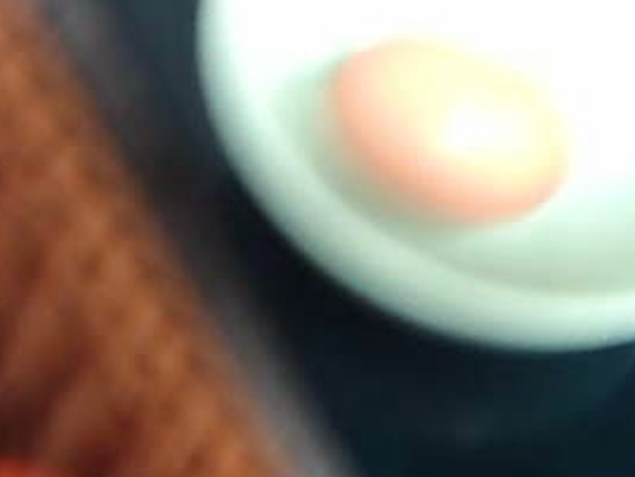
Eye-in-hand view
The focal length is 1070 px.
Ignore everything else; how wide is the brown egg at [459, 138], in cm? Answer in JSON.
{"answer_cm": 4.2}
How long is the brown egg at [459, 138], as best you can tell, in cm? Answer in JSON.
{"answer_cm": 6.2}
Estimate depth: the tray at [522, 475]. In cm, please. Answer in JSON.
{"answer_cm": 26.3}
